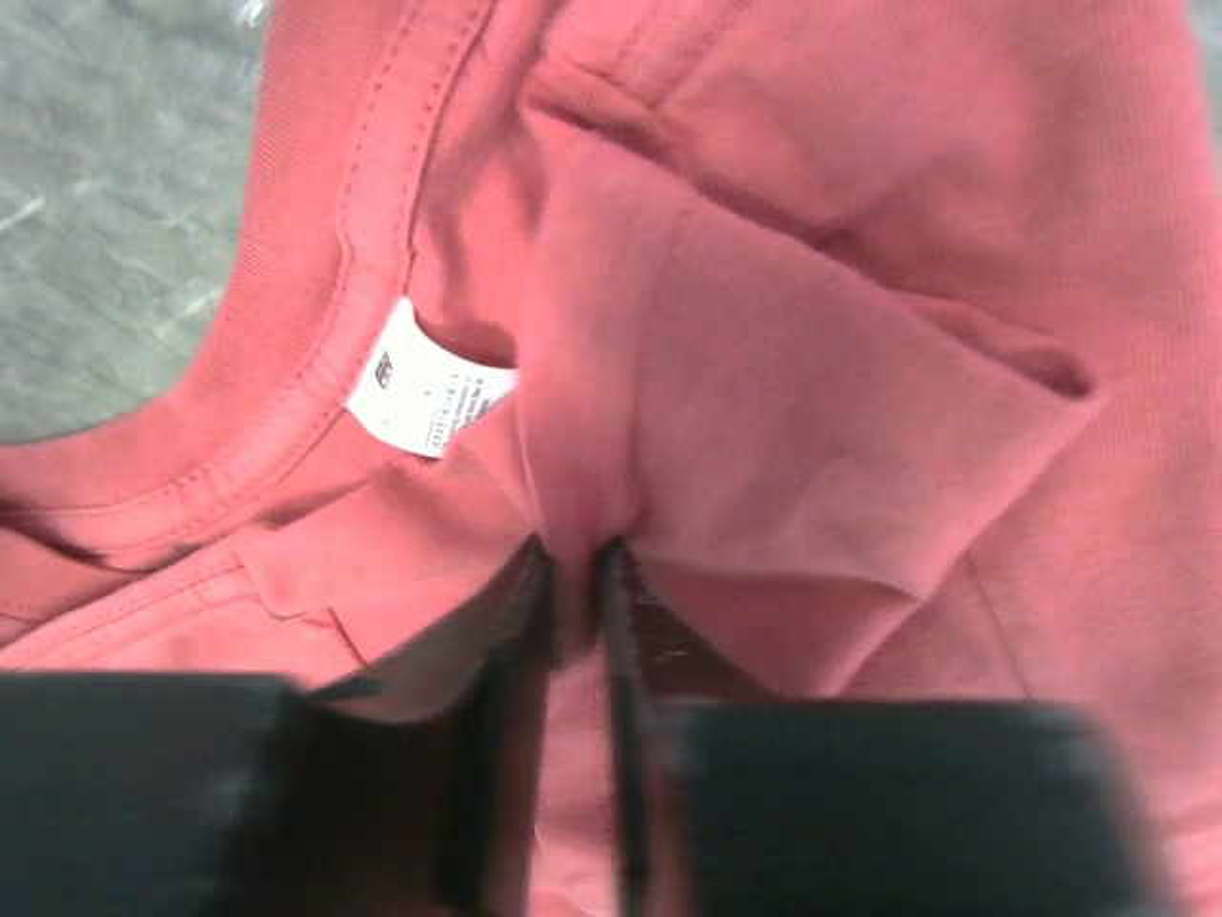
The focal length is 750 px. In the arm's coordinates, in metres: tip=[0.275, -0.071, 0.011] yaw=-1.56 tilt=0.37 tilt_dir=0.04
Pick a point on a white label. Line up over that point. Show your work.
White label: at (430, 392)
Where the gripper would land: (578, 549)
Offset right in the image: about -0.027 m
Offset up in the image: about 0.034 m
Image right, in the arm's axes = (cos(yaw), sin(yaw)) = (cos(-1.56), sin(-1.56)) = (0.011, -1.000)
Image up, in the arm's axes = (-sin(yaw), cos(yaw)) = (1.000, 0.011)
Move = offset right * image right + offset up * image up = -0.027 * (0.011, -1.000) + 0.034 * (1.000, 0.011) = (0.034, 0.027) m
Target = tip + move = (0.275, -0.071) + (0.034, 0.027) = (0.309, -0.044) m
Length of the move = sqrt(0.034^2 + 0.027^2) = 0.043 m
Lined up to begin with (within 0.02 m)? 0.043 >= 0.02, so no
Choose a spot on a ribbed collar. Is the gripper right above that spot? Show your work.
Ribbed collar: at (327, 287)
Where the gripper would land: (578, 549)
Offset right in the image: about -0.044 m
Offset up in the image: about 0.051 m
Image right, in the arm's axes = (cos(yaw), sin(yaw)) = (cos(-1.56), sin(-1.56)) = (0.011, -1.000)
Image up, in the arm's axes = (-sin(yaw), cos(yaw)) = (1.000, 0.011)
Move = offset right * image right + offset up * image up = -0.044 * (0.011, -1.000) + 0.051 * (1.000, 0.011) = (0.051, 0.045) m
Target = tip + move = (0.275, -0.071) + (0.051, 0.045) = (0.326, -0.026) m
Length of the move = sqrt(0.051^2 + 0.045^2) = 0.068 m
Lined up (within 0.02 m)? 0.068 >= 0.02, so no
